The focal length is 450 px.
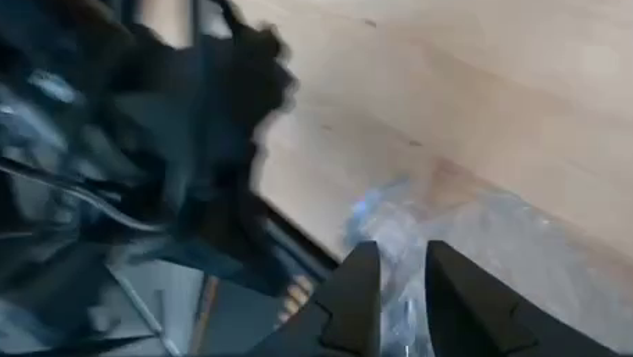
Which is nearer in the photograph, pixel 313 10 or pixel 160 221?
pixel 160 221

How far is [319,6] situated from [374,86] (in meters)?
0.068

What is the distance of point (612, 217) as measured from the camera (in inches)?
6.76

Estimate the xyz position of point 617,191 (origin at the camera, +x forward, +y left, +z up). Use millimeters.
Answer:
(170, -122, -5)

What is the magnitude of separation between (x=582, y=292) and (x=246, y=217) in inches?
6.20

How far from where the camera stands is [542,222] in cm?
19.4

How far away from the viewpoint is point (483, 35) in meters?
0.206

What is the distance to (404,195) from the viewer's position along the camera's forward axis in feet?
0.821

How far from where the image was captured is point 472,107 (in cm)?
21.4

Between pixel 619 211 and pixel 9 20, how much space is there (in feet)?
0.796

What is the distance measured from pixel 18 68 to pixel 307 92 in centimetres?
16.3

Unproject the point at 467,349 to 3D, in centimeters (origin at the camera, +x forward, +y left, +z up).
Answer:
(7.4, -2.6, -2.9)

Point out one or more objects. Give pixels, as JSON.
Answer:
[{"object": "clear vase", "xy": [504, 261]}]

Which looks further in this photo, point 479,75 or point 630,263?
point 479,75

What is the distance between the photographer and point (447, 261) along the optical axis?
0.089 meters

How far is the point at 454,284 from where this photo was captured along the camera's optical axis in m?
0.078

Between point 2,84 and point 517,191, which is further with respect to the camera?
point 517,191

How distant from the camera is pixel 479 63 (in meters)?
0.208
